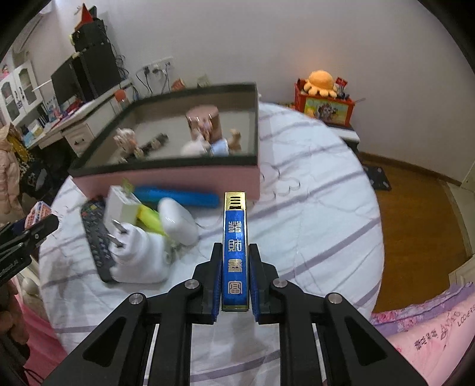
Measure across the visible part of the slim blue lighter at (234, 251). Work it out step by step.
Real size ≈ 1.4 cm
Edge pixels: (223, 251), (247, 251)
Size in the image = 247 - 223 = 24 px
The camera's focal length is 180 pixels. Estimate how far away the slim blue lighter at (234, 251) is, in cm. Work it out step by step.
Depth = focal length × real size / size in the image = 180 × 1.4 / 24 = 10.5 cm
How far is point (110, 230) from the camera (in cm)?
17.1
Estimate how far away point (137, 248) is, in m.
0.130
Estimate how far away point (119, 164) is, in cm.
17.8
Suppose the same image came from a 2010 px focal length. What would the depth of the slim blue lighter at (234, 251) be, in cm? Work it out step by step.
Depth = focal length × real size / size in the image = 2010 × 1.4 / 24 = 117.2 cm
